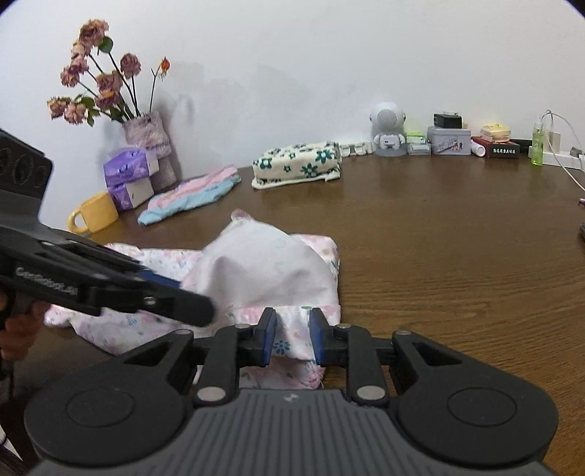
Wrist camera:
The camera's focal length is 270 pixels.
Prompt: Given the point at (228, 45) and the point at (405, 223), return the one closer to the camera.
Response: point at (405, 223)

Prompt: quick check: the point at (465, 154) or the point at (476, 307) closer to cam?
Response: point at (476, 307)

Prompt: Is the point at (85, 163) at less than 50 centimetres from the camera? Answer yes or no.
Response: No

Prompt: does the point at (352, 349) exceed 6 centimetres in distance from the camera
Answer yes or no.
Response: Yes

